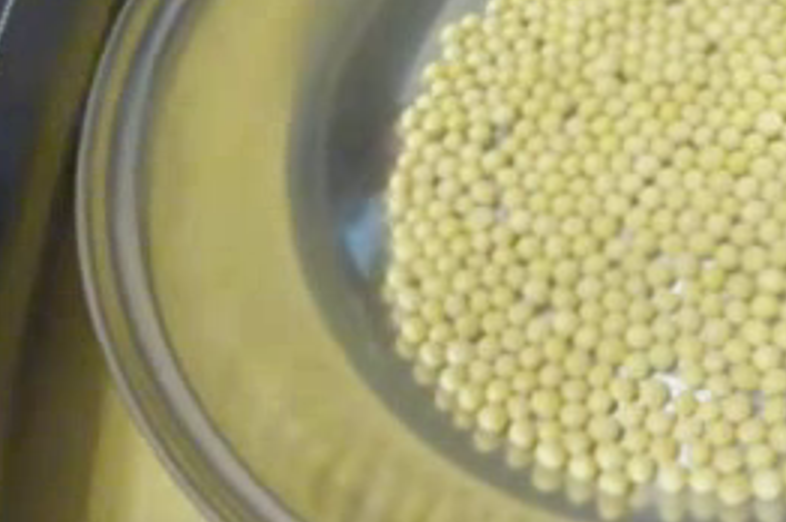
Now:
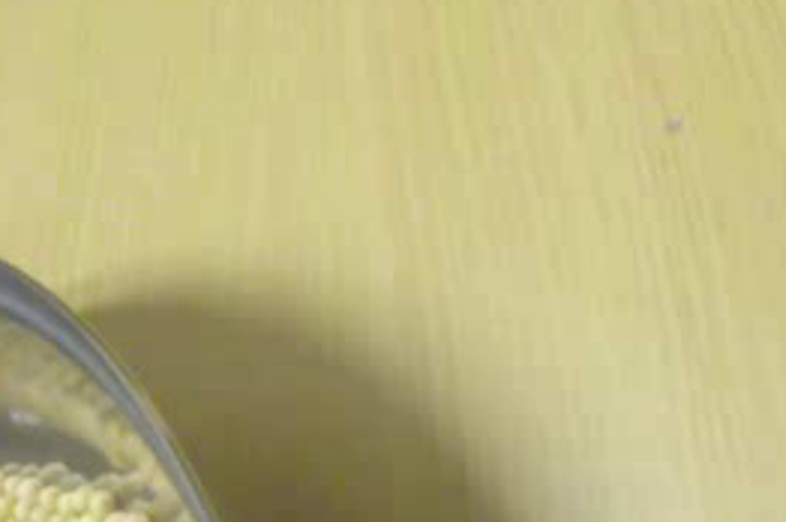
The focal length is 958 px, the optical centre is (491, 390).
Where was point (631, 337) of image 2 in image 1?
out of view
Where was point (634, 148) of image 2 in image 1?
out of view
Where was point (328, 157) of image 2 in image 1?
out of view
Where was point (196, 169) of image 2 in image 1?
out of view
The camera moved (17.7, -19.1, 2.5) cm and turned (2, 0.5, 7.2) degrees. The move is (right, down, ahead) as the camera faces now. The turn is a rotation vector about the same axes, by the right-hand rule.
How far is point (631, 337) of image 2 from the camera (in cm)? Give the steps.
In image 1: out of view, so can't triangulate
Depth ≈ 19.9 cm
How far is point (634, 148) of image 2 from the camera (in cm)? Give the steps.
In image 1: out of view, so can't triangulate
Depth ≈ 21.2 cm
